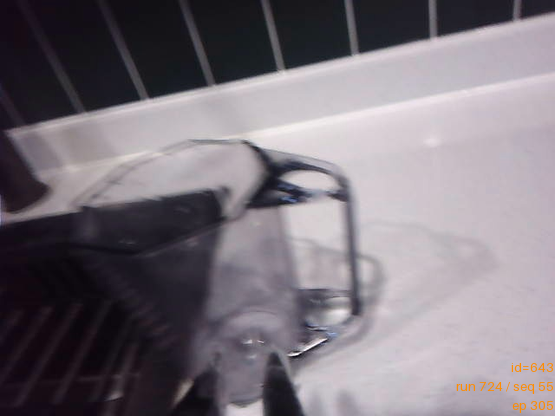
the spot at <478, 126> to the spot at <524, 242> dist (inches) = 6
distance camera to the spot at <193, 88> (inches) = 17
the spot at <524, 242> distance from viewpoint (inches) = 9
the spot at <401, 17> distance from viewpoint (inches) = 15
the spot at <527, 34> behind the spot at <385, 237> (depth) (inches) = 5
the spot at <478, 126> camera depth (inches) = 14
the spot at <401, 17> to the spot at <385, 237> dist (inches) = 10
